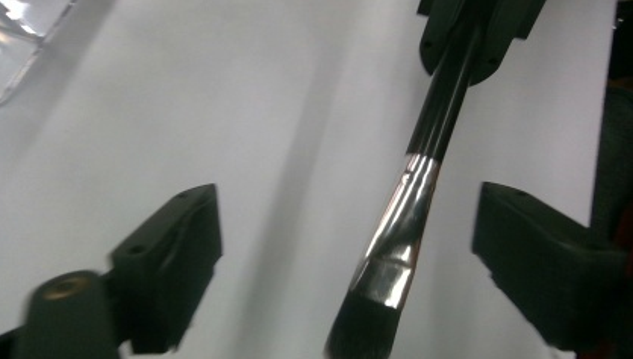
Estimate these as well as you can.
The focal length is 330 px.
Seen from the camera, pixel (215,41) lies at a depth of 0.185 m.
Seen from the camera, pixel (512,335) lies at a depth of 0.156 m.
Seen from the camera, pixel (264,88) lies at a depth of 0.180 m.
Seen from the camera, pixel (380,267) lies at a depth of 0.092 m.
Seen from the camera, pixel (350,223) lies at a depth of 0.164 m.
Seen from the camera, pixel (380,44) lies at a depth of 0.194 m.
